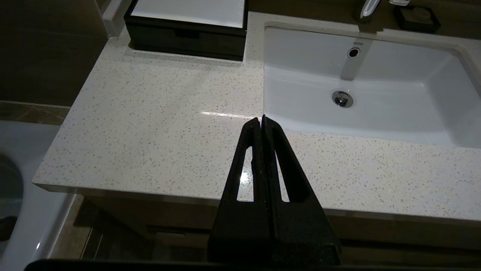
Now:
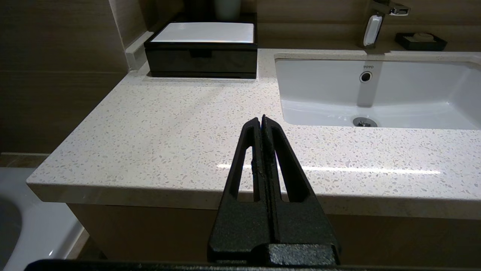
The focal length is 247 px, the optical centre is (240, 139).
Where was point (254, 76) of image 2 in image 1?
[241, 59]
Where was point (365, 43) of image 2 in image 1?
[361, 16]
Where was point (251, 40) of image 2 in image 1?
[241, 23]
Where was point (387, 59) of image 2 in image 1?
[378, 38]
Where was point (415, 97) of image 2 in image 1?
[395, 76]
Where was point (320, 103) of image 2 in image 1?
[305, 73]
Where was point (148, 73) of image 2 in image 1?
[129, 44]
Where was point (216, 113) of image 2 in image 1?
[201, 108]
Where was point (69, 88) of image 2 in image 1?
[42, 46]
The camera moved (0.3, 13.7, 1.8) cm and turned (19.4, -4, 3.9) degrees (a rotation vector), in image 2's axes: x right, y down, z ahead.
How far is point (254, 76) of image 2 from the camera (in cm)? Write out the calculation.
Match in image 1: (241, 59)
Lens distortion: small
With the camera's turn undone = (241, 59) rotated by (-19.4, 4, -3.9) degrees = (256, 145)
Parallax in y = 145 - 76 = 69 px
Pixels from centre = 145 - 139 = 6 px
Depth = (focal length · move down - pixels from centre · move ahead) / parallax = (247 · 13.7 - 6 · 1.8) / 69 = (3383.9 - 10.8) / 69 = 3373.1 / 69 = 48.9 cm
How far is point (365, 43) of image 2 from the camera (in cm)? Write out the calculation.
Match in image 1: (361, 16)
Lens distortion: small
With the camera's turn undone = (361, 16) rotated by (-19.4, 4, -3.9) degrees = (364, 98)
Parallax in y = 98 - 43 = 55 px
Pixels from centre = 98 - 139 = -41 px
Depth = (focal length · move down - pixels from centre · move ahead) / parallax = (247 · 13.7 - (-41) · 1.8) / 55 = (3383.9 - (-73.8)) / 55 = 3457.7 / 55 = 62.9 cm
